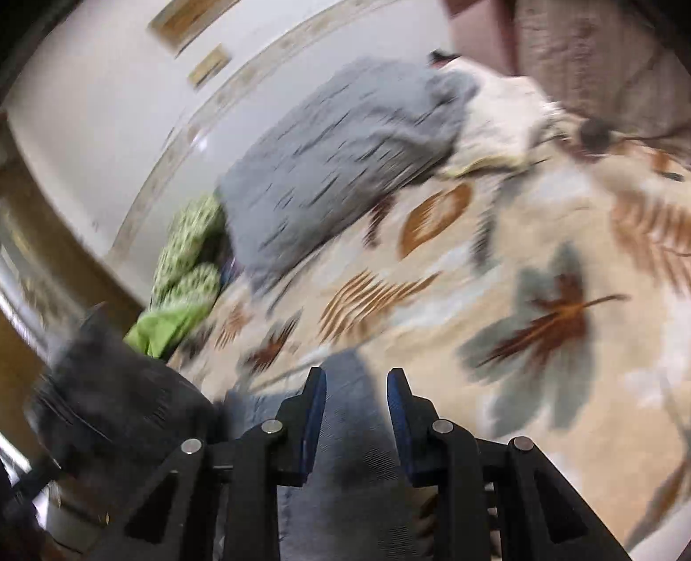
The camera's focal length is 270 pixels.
- Not the pixel distance, the real one: how far is the grey blanket at (343, 155) from the spot at pixel (568, 174), in cm? Answer in JSON.
- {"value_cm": 37.4}
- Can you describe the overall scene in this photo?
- A tilted, slightly blurry view shows a bed spread with a leaf-patterned cover, with a grey pillow-like item and some crumpled fabrics lying on it. A pale wall with a decorative band is behind the bed. Two black gripper fingers reach in from the bottom of the frame.
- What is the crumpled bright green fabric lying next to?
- It is next to the large grey pillow-like item.
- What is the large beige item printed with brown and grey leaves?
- A bedspread or blanket
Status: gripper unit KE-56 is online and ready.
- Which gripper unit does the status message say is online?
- The status message says unit KE-56 is online.
